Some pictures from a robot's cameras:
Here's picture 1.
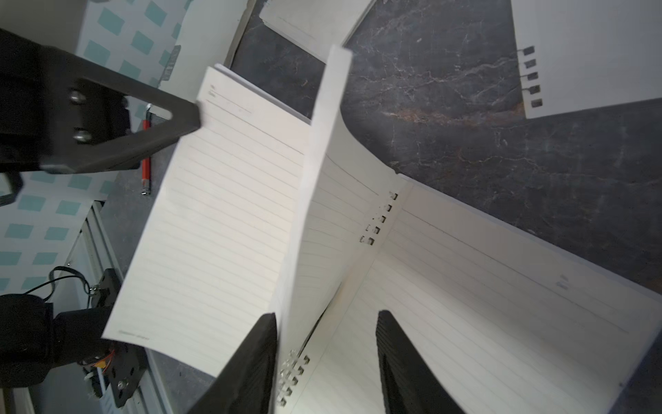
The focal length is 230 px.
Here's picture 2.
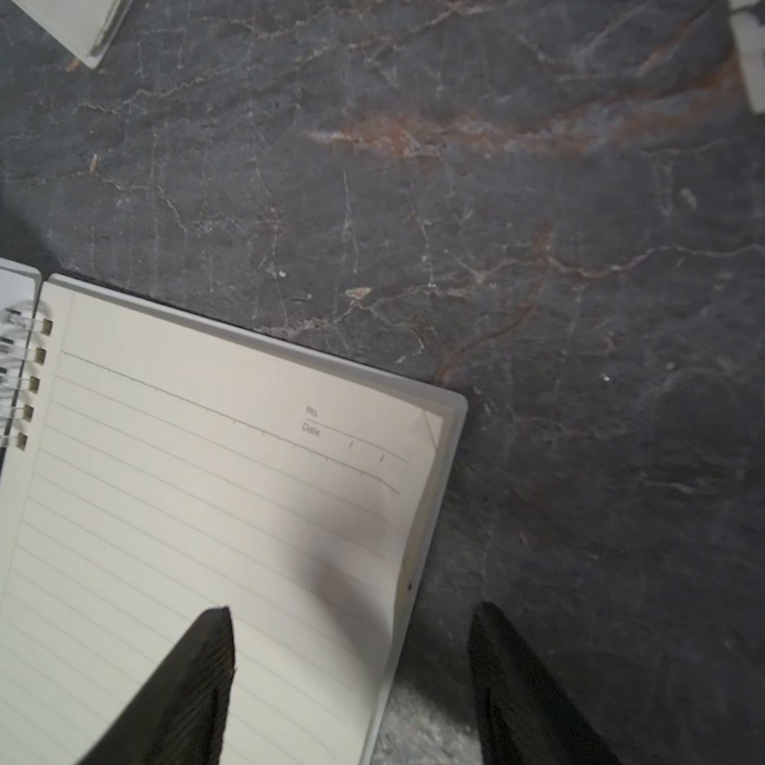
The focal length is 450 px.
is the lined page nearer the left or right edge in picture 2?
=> left
